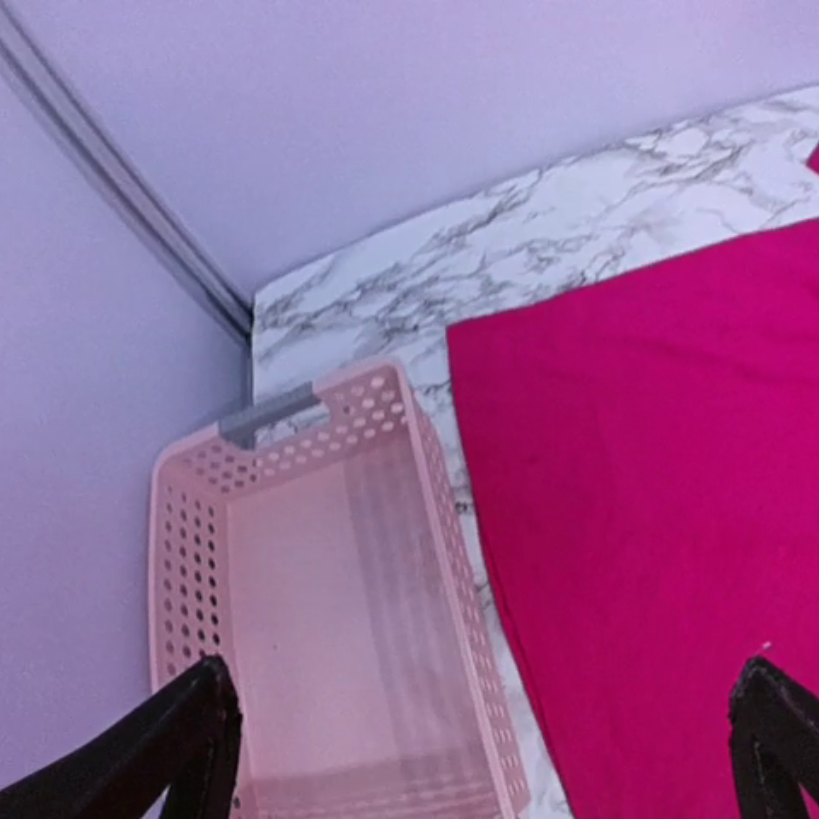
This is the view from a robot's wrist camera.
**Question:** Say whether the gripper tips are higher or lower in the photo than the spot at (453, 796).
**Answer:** higher

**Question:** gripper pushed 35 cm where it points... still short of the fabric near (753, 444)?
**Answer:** nope

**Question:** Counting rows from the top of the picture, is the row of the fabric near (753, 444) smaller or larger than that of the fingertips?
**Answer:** smaller

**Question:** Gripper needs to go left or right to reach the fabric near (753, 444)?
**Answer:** right

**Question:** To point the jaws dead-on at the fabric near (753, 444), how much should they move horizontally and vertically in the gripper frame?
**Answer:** right: 17.6 cm, then down: 8.7 cm

